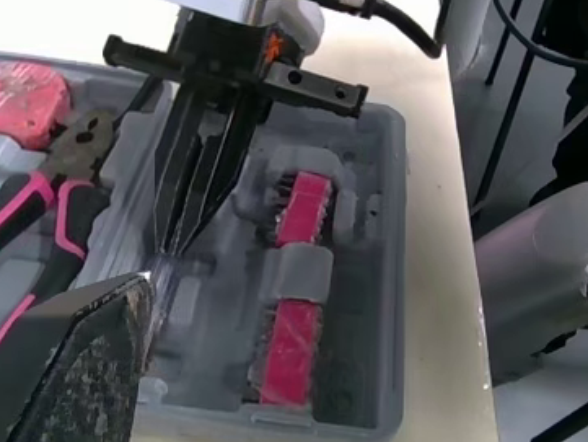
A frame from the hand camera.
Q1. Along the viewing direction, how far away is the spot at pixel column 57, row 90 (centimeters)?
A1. 33.1

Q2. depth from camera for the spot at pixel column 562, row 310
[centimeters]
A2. 42.9

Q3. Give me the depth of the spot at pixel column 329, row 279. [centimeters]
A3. 26.1

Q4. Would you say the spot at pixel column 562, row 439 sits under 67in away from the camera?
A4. Yes

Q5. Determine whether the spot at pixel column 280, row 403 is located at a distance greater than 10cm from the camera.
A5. Yes

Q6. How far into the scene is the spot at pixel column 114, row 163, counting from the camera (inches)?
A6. 11.8

